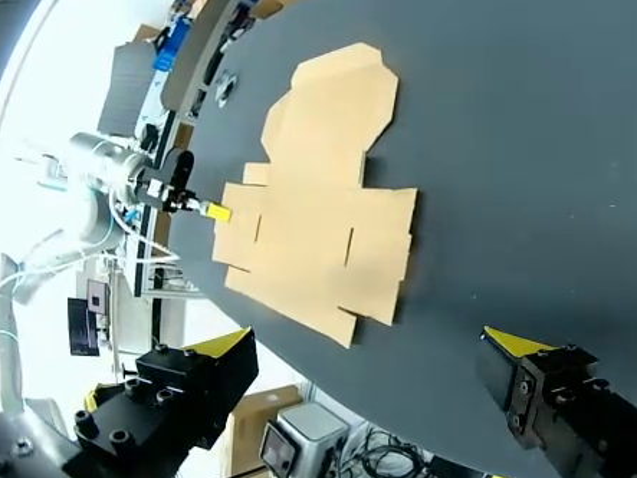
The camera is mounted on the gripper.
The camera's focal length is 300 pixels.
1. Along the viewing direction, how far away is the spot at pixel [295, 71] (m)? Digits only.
0.490
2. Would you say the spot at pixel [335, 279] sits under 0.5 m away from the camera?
yes
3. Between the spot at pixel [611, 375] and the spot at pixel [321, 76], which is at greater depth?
spot at pixel [321, 76]
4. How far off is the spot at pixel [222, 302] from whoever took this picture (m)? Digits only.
0.551
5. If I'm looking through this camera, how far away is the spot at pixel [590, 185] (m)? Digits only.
0.169
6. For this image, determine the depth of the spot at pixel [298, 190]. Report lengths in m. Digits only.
0.423
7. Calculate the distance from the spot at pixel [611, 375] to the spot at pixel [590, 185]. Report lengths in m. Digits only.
0.162
